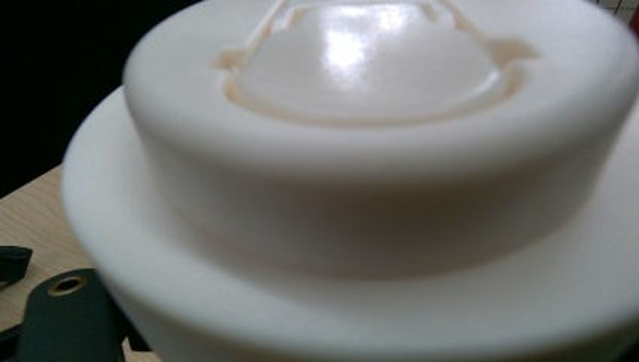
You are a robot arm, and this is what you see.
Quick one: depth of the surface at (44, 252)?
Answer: 9.7 inches.
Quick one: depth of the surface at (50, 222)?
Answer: 10.6 inches.
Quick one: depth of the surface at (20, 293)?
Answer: 8.7 inches.
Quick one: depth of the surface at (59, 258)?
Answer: 9.5 inches.
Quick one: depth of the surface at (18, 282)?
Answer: 9.0 inches.
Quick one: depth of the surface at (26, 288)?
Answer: 8.8 inches.
